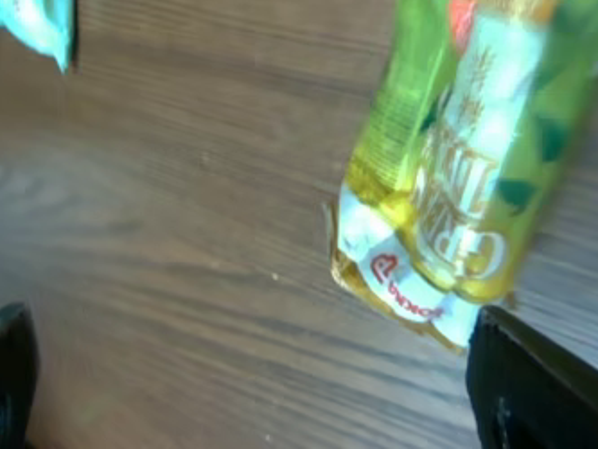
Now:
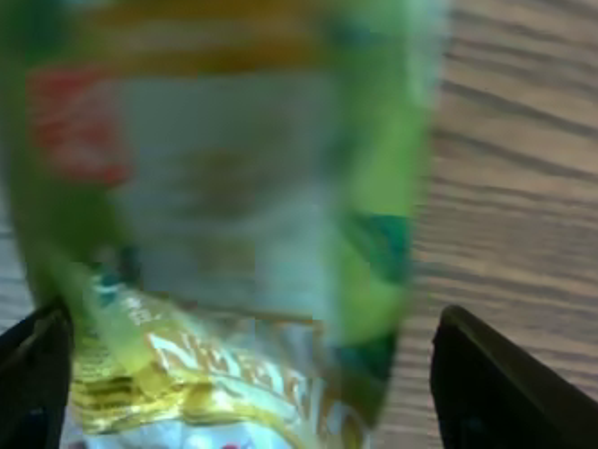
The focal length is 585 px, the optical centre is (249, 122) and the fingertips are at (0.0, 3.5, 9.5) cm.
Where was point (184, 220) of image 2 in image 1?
[468, 83]
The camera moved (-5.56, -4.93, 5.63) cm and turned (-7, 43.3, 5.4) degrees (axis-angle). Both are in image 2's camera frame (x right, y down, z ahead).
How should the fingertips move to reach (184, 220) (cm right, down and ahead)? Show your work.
Match in image 1: (468, 83)
Lens distortion: small
Without the rotation = (468, 83) rotated by (7, -43.3, -5.4) degrees = (-6, 6)
Parallax in y = 6 - 220 = -214 px
Pixels from centre = 6 - 122 = -116 px
Depth = (focal length * move down - pixels from centre * move ahead) / parallax = (585 * (-4.93) - (-116) * 5.63) / (-214) = (-2884.05 - (-653.08)) / (-214) = -2230.97 / (-214) = 10.4 cm
Right of the camera = (x - centre x) * depth / focal length = (184 - 249) * 10.4 / 585 = -1.2 cm
Down from the camera = (y - centre y) * depth / focal length = (220 - 122) * 10.4 / 585 = 1.7 cm
From the fingertips = (right, down, depth) - fingertips = (-1.2, 1.7, 10.4) - (0.0, 3.5, 9.5) = (-1.2, -1.8, 0.9) cm
Between the fingers? no
